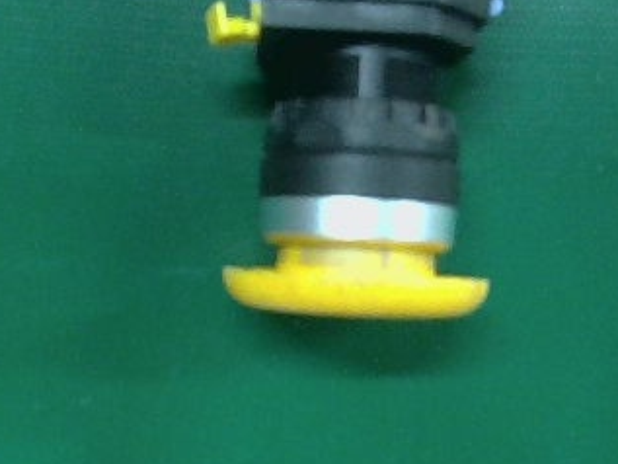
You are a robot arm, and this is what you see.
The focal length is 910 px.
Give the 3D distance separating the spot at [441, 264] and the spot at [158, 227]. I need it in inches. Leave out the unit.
1.8
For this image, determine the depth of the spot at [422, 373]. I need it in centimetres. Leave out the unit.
15.1
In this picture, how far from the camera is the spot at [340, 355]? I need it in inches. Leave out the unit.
5.9
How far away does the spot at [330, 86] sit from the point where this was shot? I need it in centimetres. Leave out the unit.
13.2
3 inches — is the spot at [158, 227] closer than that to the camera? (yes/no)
No
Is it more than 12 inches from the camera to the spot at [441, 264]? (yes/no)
No
